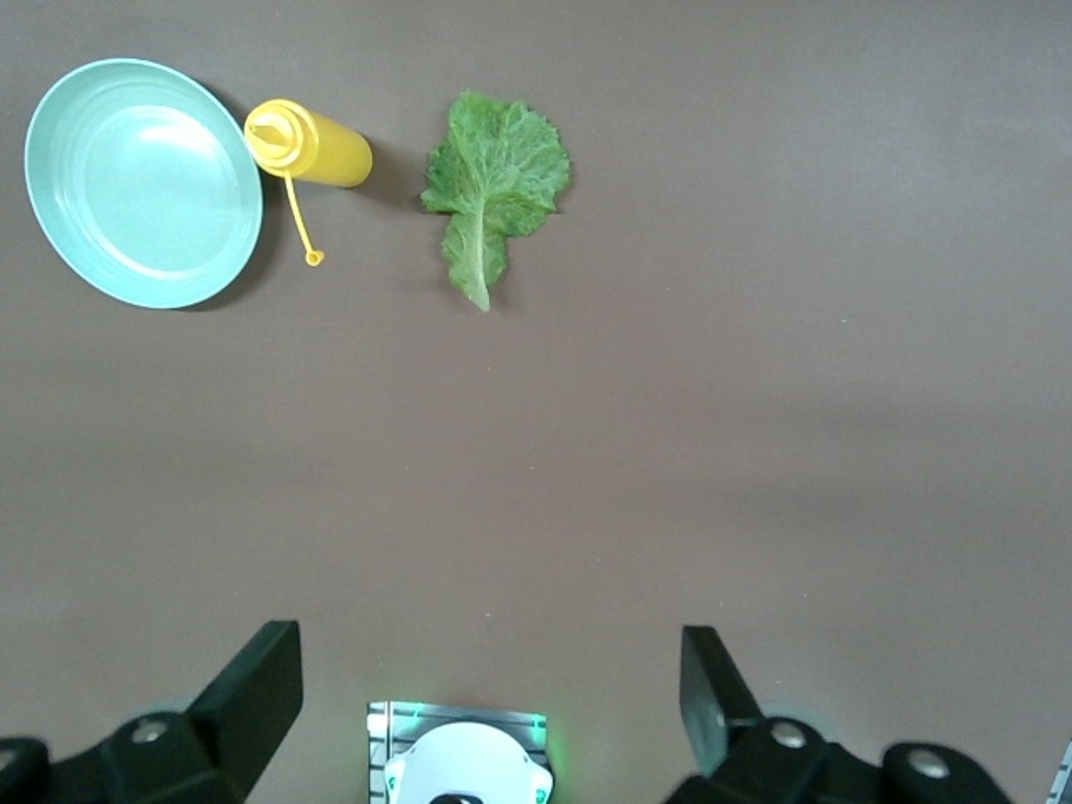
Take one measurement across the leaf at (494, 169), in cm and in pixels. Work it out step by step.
True size ≈ 13.5 cm
Endpoints: (442, 248), (534, 112)
Size in the image = sqrt((534 - 442)^2 + (248 - 112)^2) = 164 px
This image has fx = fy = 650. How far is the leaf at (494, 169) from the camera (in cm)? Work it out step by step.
Depth = focal length * true size / size in the image = 650 * 13.5 / 164 = 53.5 cm
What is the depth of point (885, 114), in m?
0.53
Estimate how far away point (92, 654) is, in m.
0.71
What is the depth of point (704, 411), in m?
0.61
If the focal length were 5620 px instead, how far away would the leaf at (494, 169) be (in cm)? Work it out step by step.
Depth = focal length * true size / size in the image = 5620 * 13.5 / 164 = 462.6 cm
